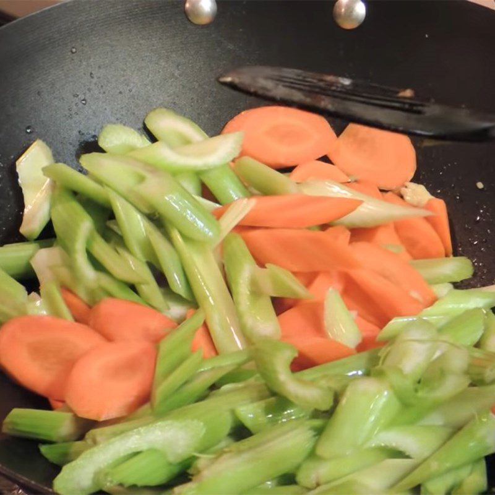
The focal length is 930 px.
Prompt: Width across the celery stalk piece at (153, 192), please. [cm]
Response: I'd estimate 1.7 centimeters.

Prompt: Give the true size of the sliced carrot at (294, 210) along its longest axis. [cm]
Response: Approximately 5.5 centimeters.

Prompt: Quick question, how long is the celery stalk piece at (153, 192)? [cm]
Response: Looks like 5.6 centimeters.

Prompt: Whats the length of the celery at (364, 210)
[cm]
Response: Roughly 5.1 centimeters at its longest.

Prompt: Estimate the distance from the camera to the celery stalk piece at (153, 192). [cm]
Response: It's 33.3 centimeters away.

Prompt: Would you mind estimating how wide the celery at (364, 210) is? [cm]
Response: 1.3 centimeters or so.

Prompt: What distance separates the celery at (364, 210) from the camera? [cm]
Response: 35.7 centimeters.

